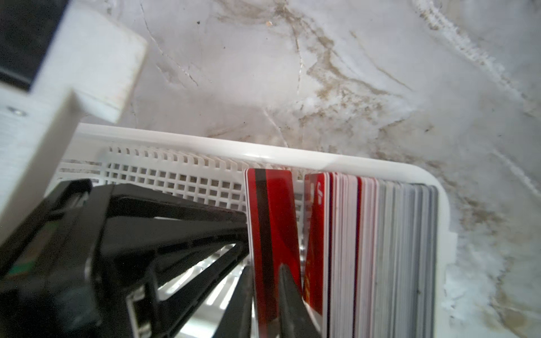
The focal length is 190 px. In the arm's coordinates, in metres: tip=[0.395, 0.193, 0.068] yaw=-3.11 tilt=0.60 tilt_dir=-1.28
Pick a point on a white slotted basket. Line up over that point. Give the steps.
White slotted basket: at (190, 167)
Where the gripper would land: (267, 276)
Error right in the image ≈ -0.073 m
Error up in the image ≈ 0.058 m
Image right, in the arm's axes = (cos(yaw), sin(yaw)) = (cos(-3.11), sin(-3.11)) = (-1.000, -0.032)
Image up, in the arm's axes = (-sin(yaw), cos(yaw)) = (0.032, -1.000)
Move = error right × image right + error up × image up = -0.073 × (-1.000, -0.032) + 0.058 × (0.032, -1.000) = (0.075, -0.056) m
New position = tip + move = (0.395, 0.193) + (0.075, -0.056) = (0.470, 0.137) m
Distance to move = √(0.075² + (-0.056)²) = 0.094 m
Lined up before moving (within 0.02 m)? 0.094 ≥ 0.02, so no
